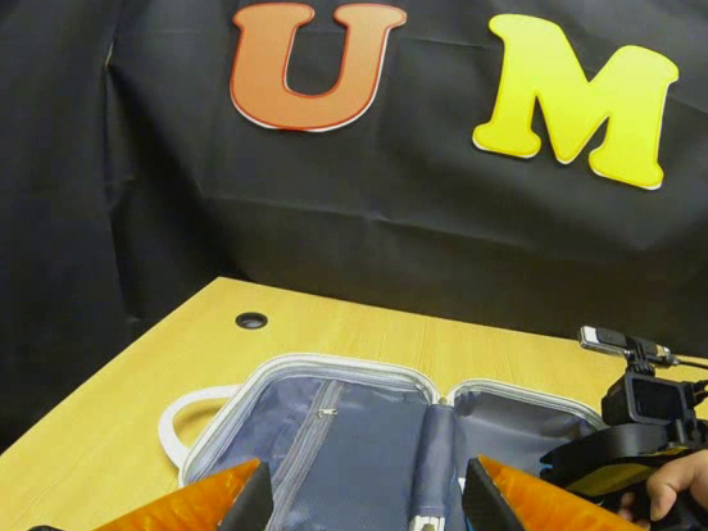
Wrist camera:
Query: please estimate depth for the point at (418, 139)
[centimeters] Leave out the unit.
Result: 60.0
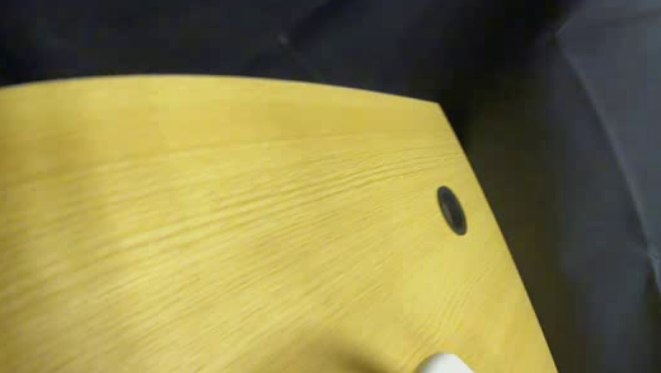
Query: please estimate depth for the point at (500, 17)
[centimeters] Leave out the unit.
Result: 40.1
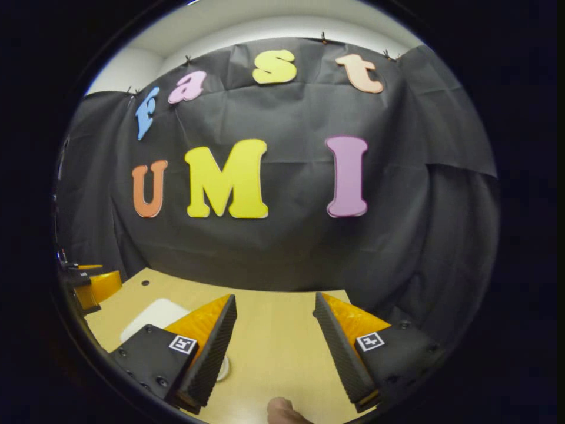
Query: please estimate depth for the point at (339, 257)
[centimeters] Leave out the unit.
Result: 71.7
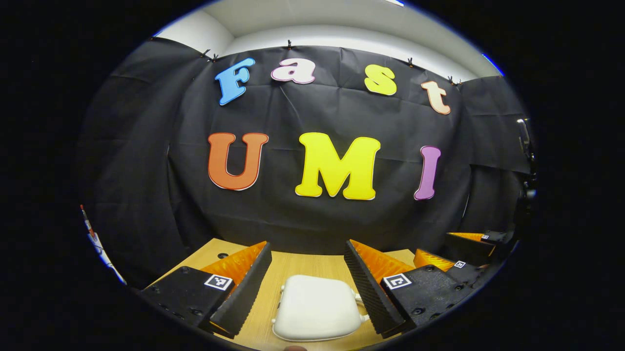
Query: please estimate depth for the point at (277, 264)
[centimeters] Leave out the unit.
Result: 52.0
